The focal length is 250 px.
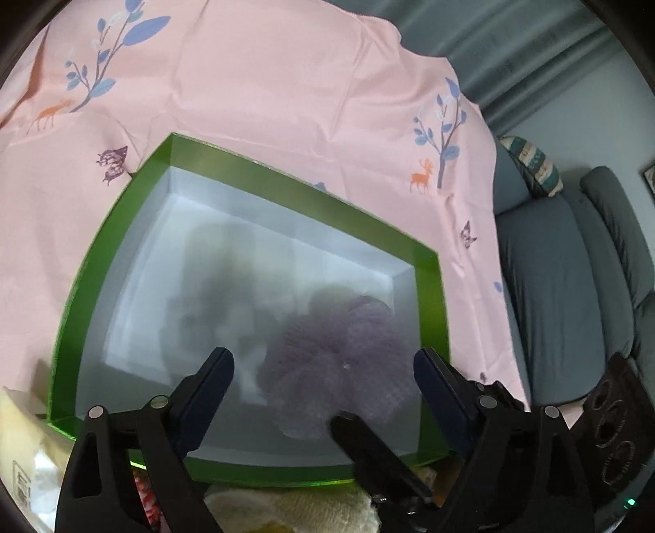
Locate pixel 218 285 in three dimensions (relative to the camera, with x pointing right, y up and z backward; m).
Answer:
(-0.085, -0.004, -0.189)

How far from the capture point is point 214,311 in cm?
18.0

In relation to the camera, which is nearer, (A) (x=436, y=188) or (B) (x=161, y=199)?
(B) (x=161, y=199)

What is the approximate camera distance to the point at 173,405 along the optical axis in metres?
0.064

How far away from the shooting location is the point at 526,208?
0.623m

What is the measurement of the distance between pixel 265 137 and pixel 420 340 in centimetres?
29.7

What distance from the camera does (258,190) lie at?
0.187m

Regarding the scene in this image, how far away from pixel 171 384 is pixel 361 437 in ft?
0.446

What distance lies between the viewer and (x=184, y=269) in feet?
0.582

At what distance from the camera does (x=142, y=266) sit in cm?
15.8

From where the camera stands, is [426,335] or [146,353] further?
[426,335]

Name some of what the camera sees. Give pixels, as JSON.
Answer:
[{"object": "purple mesh sponge", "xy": [344, 361]}]

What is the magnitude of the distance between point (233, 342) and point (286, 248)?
0.101m

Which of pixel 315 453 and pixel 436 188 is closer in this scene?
pixel 315 453

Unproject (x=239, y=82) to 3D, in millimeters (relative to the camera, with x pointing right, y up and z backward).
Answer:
(-111, 258, -242)

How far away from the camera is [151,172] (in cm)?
13.1

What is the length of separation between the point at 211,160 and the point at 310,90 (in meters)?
0.227

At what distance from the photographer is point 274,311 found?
0.207 metres
